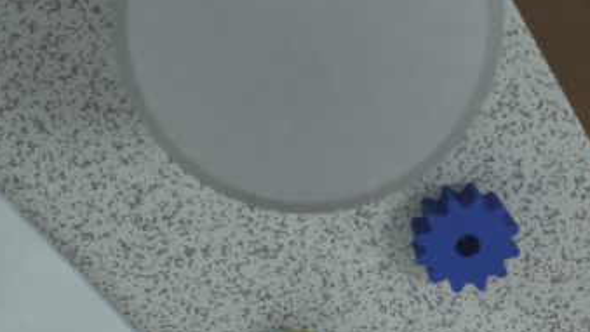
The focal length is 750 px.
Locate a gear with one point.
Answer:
[469, 251]

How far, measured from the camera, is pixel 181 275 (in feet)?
0.90

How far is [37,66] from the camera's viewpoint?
0.25 m

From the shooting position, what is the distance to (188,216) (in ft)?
0.88

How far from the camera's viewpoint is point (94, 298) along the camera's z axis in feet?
0.90

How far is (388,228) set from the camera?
268 millimetres

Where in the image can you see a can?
(307, 30)

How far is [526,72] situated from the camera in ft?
0.82

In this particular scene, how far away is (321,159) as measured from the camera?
0.475 feet

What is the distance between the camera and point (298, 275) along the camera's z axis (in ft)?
0.90
